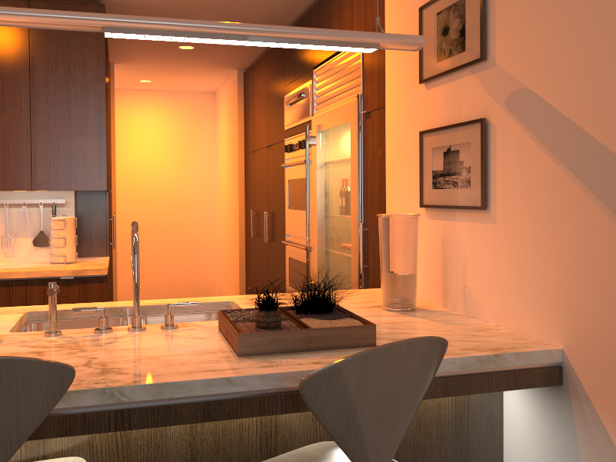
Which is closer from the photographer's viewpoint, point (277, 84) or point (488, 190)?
point (488, 190)

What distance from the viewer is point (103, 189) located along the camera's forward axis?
4.37 meters

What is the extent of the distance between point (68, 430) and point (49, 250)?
10.9ft

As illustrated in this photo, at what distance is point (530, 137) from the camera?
6.45 ft

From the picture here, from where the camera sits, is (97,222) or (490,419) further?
(97,222)

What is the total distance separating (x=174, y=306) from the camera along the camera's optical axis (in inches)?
86.9

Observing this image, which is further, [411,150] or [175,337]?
[411,150]

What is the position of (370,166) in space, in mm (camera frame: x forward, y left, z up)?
(3367, -309, 321)

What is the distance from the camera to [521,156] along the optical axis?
2.01m

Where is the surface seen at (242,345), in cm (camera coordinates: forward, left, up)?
(181, 17, -30)

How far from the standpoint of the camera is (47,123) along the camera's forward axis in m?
4.27

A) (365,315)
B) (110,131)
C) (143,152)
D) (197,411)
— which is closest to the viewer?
(197,411)

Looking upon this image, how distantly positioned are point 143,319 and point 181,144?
5.82m

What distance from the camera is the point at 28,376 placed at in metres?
1.33

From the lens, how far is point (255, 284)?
251 inches

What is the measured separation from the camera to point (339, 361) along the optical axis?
1.28 m

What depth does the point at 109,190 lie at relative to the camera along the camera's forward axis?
17.2 ft

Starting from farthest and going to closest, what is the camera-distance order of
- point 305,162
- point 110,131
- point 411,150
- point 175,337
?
1. point 110,131
2. point 305,162
3. point 411,150
4. point 175,337

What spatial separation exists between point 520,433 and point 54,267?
298 centimetres

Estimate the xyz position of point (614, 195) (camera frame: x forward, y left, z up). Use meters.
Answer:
(1.63, -0.75, 0.09)

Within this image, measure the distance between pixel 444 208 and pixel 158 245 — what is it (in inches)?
243

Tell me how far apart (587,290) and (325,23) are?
9.05 ft

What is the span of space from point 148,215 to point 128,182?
453mm
